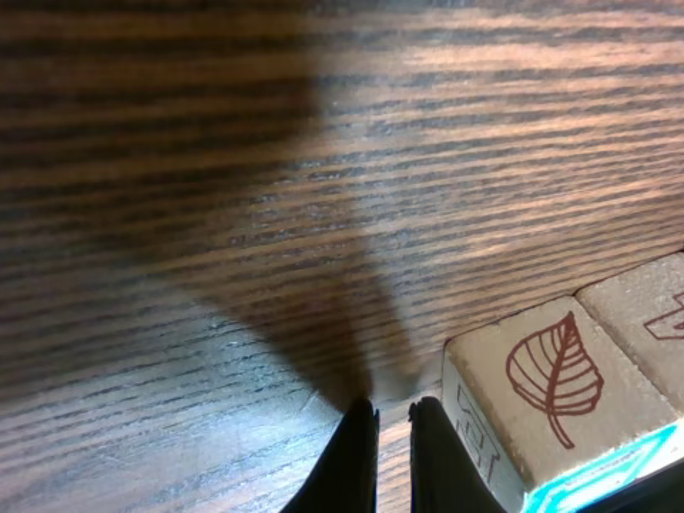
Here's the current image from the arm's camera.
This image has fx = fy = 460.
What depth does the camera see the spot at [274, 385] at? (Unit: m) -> Roughly 0.081 metres.
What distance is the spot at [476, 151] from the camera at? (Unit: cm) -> Roughly 6.0 centimetres.
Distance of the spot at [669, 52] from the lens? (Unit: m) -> Roughly 0.059 metres.
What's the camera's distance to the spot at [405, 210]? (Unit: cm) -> Roughly 6.4 centimetres.
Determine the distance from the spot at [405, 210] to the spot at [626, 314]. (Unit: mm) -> Roughly 55 millimetres.
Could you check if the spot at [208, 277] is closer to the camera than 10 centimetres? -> Yes.
